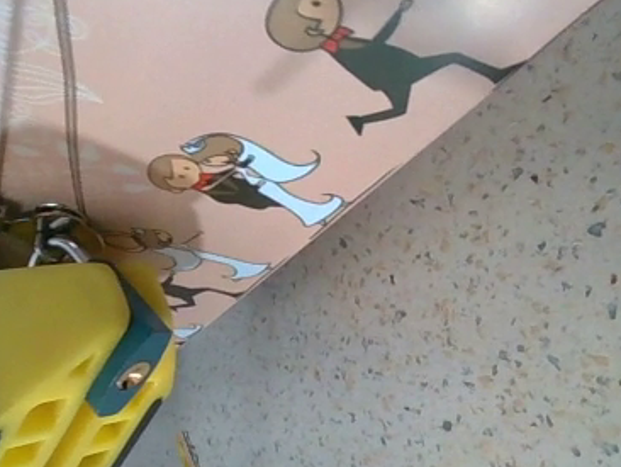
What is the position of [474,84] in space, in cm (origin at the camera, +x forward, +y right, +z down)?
(10.9, 2.5, -2.3)

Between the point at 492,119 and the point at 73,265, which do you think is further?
the point at 492,119

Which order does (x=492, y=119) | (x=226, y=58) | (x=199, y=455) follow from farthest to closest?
(x=199, y=455)
(x=492, y=119)
(x=226, y=58)

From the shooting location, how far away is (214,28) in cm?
9.8

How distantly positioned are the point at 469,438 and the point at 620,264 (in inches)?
2.55

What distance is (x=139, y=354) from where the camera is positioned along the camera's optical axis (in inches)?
5.16

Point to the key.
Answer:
(187,464)

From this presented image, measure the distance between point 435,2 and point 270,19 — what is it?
23 mm

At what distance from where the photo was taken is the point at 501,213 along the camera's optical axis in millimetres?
180

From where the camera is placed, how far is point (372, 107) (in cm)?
11.4

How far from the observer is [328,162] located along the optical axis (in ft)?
0.418

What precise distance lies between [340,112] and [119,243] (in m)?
0.069

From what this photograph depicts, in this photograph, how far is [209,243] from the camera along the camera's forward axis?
157 millimetres

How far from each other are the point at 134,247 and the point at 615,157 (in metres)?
0.110

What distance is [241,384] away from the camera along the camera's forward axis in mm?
305

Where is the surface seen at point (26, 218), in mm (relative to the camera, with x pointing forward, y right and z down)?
(145, -64, -4)

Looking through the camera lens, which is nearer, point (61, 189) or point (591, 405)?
point (61, 189)

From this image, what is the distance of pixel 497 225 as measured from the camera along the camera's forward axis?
18.1cm

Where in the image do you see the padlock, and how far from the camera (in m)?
[141, 350], 0.131 m
